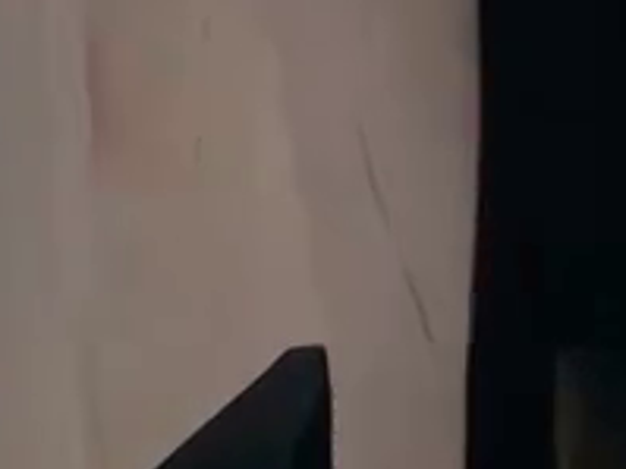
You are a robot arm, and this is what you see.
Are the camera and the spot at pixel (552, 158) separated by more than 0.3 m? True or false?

false

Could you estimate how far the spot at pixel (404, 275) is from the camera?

21.7 cm

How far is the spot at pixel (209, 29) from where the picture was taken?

25.4 cm

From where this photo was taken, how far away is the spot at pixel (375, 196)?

22.7 cm

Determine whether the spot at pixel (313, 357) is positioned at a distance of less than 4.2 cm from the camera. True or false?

false

